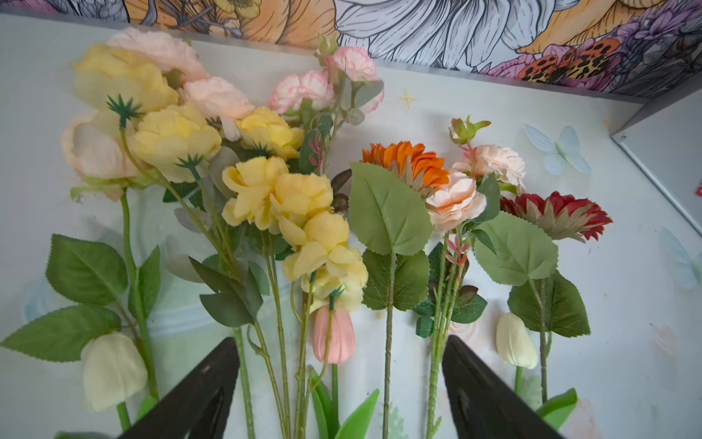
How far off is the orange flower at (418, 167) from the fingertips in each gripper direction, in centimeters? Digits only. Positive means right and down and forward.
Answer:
[6.5, -2.4, 14.7]
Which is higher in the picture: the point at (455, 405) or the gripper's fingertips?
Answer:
the gripper's fingertips
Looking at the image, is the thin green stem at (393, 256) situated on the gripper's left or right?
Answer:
right
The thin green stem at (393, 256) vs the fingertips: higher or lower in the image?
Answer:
higher
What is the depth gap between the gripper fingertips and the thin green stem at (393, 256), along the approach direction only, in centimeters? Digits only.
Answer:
12.2
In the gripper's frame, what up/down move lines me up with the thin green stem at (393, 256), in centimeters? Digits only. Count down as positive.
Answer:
4.8
